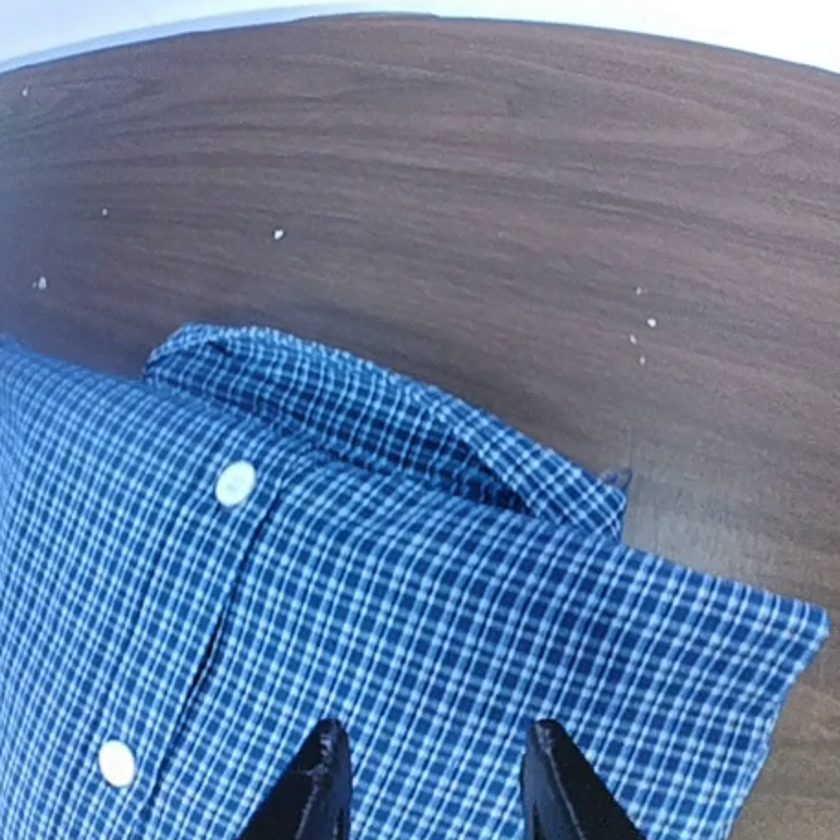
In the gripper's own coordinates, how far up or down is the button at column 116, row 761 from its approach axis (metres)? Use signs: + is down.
0.056
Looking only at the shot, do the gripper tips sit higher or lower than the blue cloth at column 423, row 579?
lower
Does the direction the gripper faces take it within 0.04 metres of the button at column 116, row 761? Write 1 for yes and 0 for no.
0
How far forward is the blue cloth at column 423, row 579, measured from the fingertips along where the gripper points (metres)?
0.054
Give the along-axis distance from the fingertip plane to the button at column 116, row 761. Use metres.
0.027
